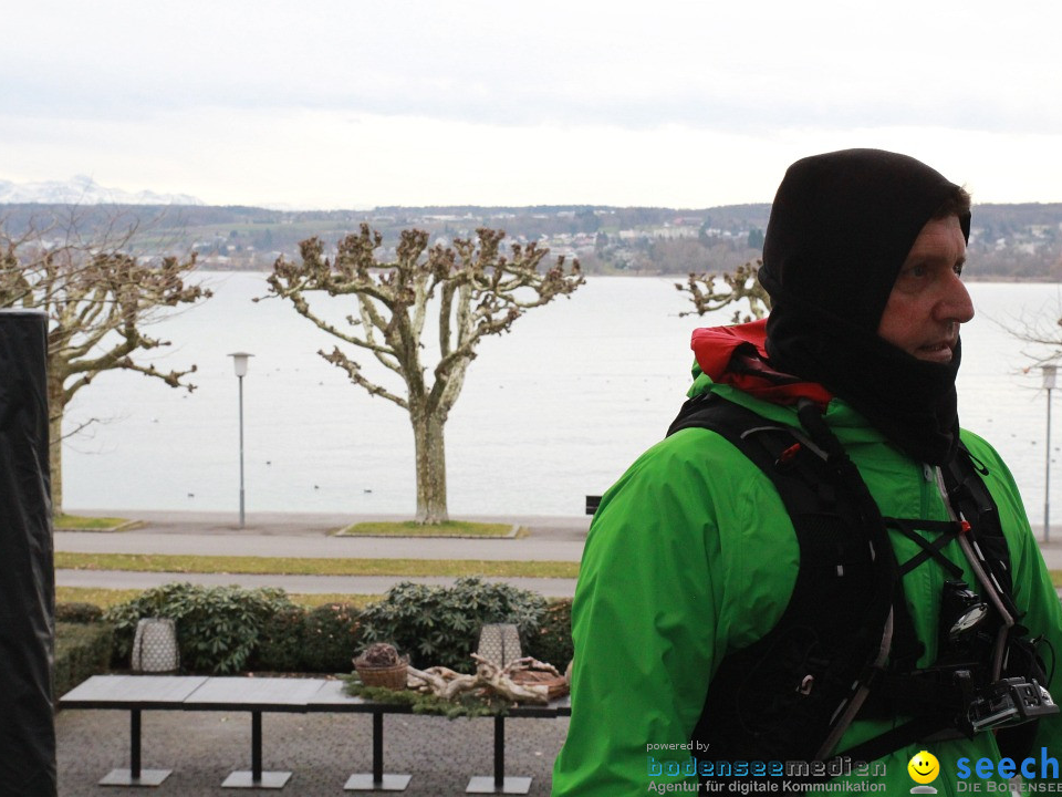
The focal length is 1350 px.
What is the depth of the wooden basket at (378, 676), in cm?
930.5
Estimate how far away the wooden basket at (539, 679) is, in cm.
913.3
